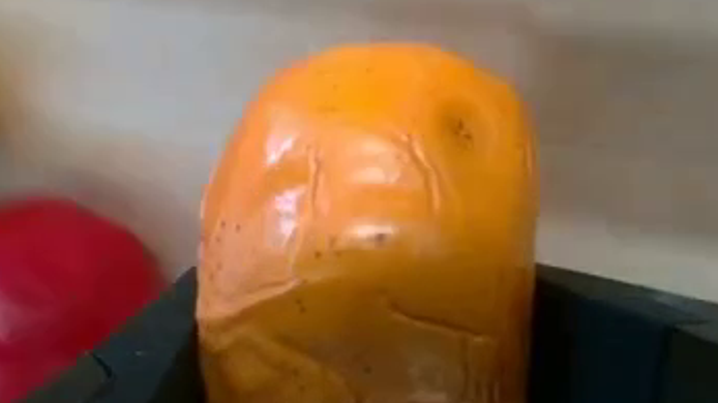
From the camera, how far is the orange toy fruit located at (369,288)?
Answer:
0.073 metres
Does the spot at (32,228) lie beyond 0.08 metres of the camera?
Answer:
yes
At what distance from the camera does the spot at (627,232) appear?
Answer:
0.139 metres
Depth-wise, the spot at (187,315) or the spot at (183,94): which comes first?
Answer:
the spot at (187,315)
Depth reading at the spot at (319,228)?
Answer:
0.073 metres
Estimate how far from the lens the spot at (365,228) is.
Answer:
0.072 metres
